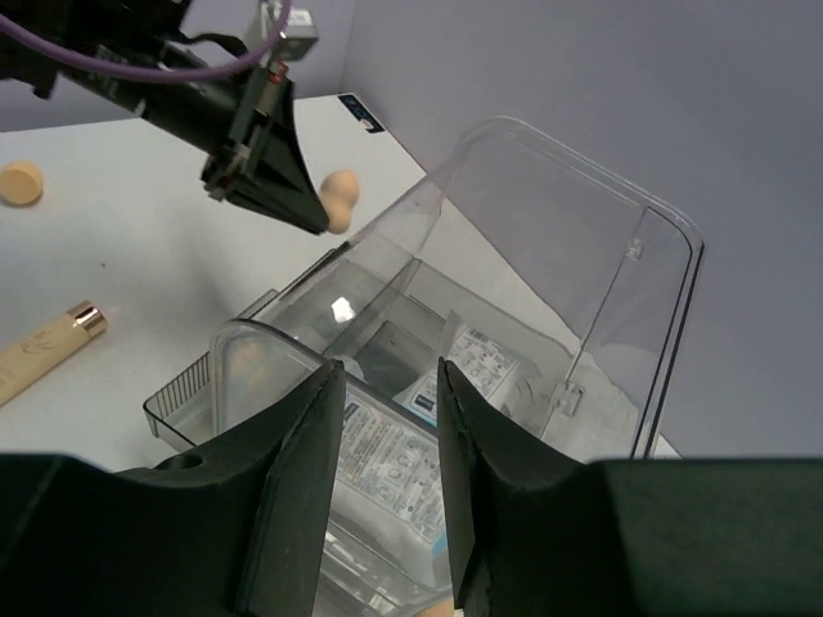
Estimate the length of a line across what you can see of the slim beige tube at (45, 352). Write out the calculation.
Physical size: about 3.6 cm
Endpoints: (32, 334), (55, 366)
Size in the image = sqrt((55 - 32)^2 + (366 - 334)^2) = 39 px
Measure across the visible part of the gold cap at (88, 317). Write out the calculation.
Physical size: about 3.4 cm
Endpoints: (77, 304), (101, 332)
Size in the image = sqrt((101 - 77)^2 + (332 - 304)^2) = 37 px
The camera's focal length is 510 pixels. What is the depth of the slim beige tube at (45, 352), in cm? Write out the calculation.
Depth = focal length * physical size / size in the image = 510 * 3.6 / 39 = 47.1 cm
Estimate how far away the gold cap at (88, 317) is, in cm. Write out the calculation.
Depth = focal length * physical size / size in the image = 510 * 3.4 / 37 = 46.9 cm
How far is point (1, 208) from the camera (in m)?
0.561
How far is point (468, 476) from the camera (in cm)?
7.7
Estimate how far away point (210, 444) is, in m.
0.086
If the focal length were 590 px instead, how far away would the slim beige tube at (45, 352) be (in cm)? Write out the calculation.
Depth = focal length * physical size / size in the image = 590 * 3.6 / 39 = 54.5 cm
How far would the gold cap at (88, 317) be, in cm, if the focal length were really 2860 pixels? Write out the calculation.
Depth = focal length * physical size / size in the image = 2860 * 3.4 / 37 = 262.8 cm
